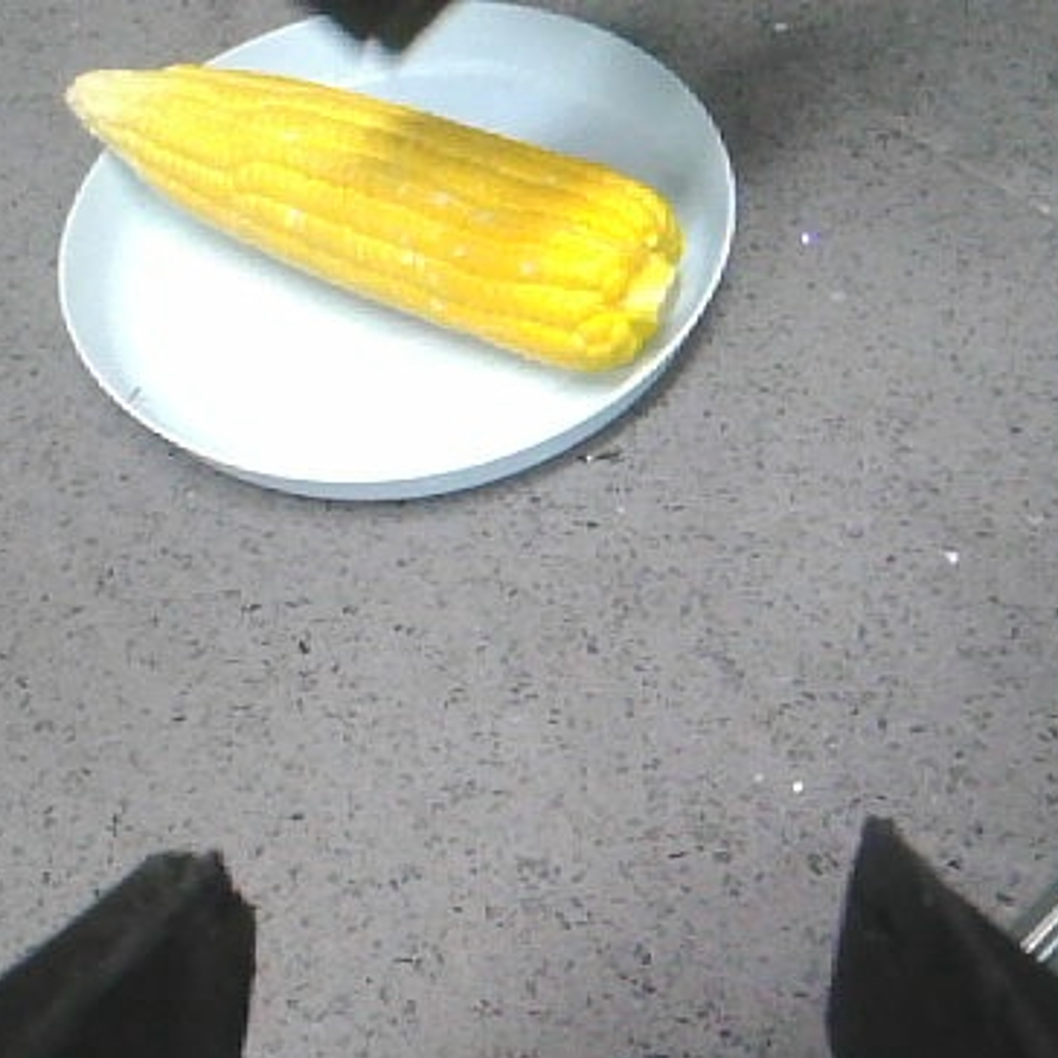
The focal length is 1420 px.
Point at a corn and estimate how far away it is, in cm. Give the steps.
Pixel: (530, 248)
Endpoints: (339, 282), (398, 105)
Apparent size = √((398 - 339)² + (282 - 105)²) = 187 px
Real size ≈ 4.7 cm
Depth = focal length · real size / apparent size = 1420 · 4.7 / 187 = 35.7 cm
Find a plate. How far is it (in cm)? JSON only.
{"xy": [312, 390], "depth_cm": 37.8}
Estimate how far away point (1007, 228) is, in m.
0.39
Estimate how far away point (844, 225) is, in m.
0.40
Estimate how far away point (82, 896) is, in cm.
31.1
